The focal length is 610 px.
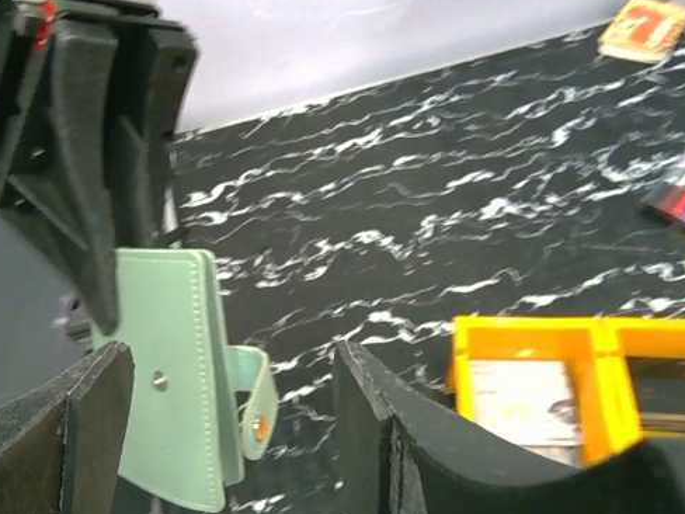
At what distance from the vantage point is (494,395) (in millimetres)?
568

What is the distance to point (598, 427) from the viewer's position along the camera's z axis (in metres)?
0.508

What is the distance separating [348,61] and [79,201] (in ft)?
2.333

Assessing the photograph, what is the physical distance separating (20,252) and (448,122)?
57.3cm

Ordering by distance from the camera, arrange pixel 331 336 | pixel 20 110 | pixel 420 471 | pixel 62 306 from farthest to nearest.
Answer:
pixel 62 306
pixel 331 336
pixel 20 110
pixel 420 471

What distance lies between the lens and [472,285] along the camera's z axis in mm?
662

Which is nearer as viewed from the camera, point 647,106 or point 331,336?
point 331,336

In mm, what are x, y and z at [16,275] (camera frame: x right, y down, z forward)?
(-407, 23, 711)

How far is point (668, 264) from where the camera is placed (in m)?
0.663

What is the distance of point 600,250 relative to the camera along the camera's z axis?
0.678 metres

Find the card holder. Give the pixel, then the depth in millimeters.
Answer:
(169,361), 232 millimeters

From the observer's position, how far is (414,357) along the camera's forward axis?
61.5cm

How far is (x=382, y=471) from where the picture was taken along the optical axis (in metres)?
0.087

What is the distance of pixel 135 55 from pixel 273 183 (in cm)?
52.5

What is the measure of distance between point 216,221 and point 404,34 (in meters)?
0.383

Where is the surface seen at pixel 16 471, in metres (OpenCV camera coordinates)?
(-0.040, 0.026, 0.069)

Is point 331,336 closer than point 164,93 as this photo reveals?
No

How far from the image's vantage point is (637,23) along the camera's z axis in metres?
0.875
